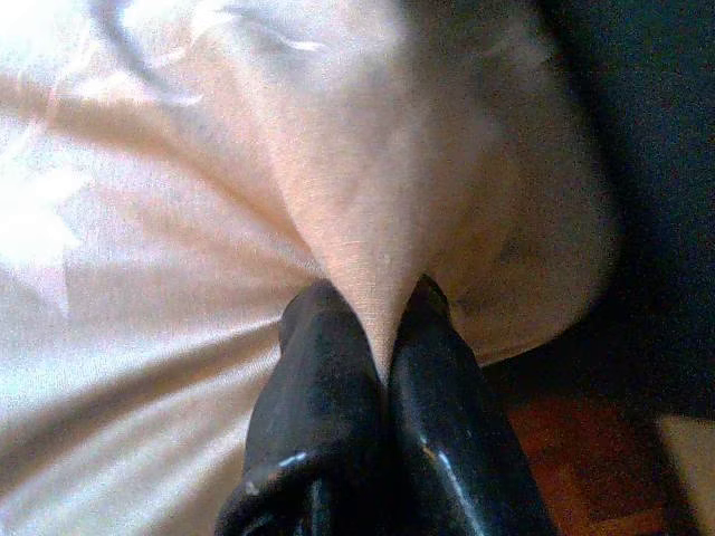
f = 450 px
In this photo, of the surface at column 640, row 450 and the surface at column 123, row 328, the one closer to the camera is the surface at column 123, row 328.
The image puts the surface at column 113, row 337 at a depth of 10 cm.
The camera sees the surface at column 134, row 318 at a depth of 10 cm.
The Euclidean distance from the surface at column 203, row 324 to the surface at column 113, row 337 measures 2 cm.
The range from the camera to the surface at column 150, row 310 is 10 cm.
